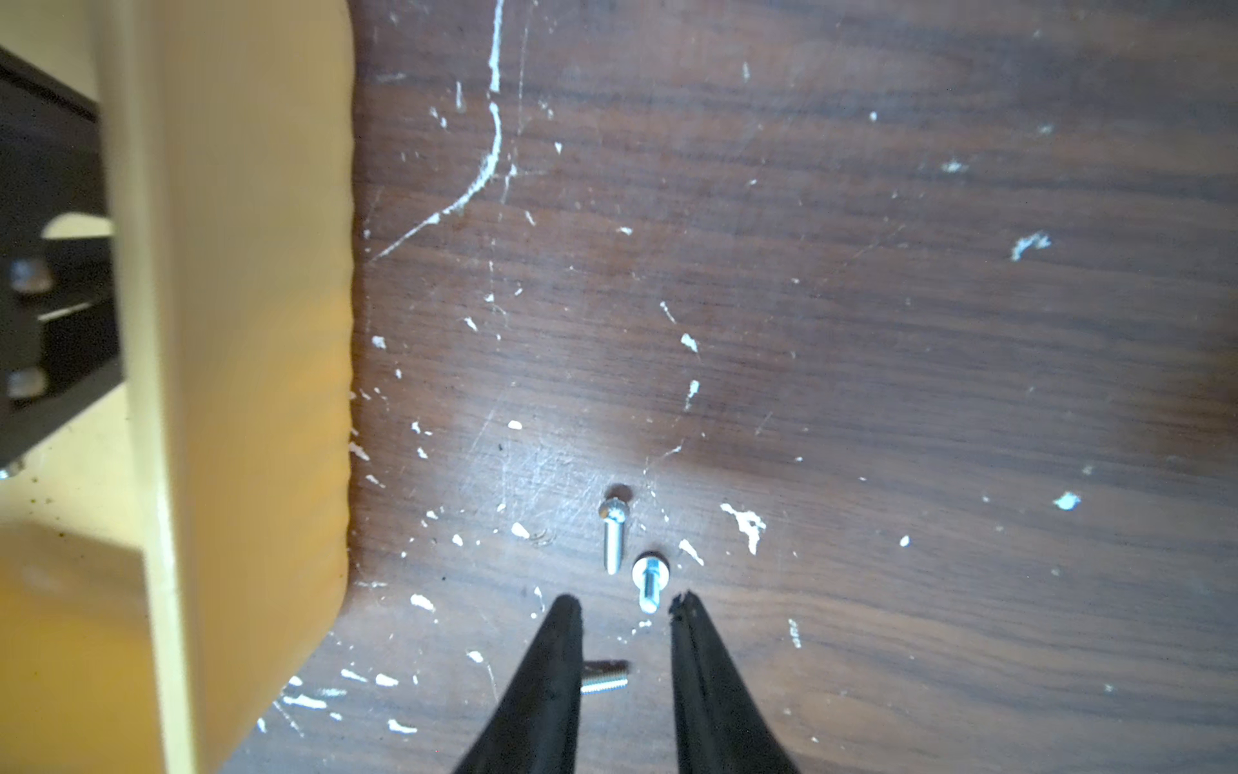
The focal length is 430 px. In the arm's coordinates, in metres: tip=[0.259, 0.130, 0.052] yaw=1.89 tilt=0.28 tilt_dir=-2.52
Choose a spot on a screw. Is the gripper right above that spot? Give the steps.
Screw: pixel (650, 573)
Spot straight below the gripper: (633, 518)
Gap right in the picture ≈ 0.007 m
Gap up in the picture ≈ -0.017 m
Picture right, in the arm's axes = (cos(yaw), sin(yaw)) = (cos(1.89), sin(1.89)) = (-0.314, 0.949)
Picture up, in the arm's axes = (-sin(yaw), cos(yaw)) = (-0.949, -0.314)
Move = gap right × picture right + gap up × picture up = 0.007 × (-0.314, 0.949) + (-0.017) × (-0.949, -0.314) = (0.014, 0.012) m
New position = tip + move = (0.259, 0.130) + (0.014, 0.012) = (0.273, 0.142) m
Length of the move = √(0.014² + 0.012²) = 0.018 m
Lined up (within 0.02 m)? 0.018 < 0.02, so yes
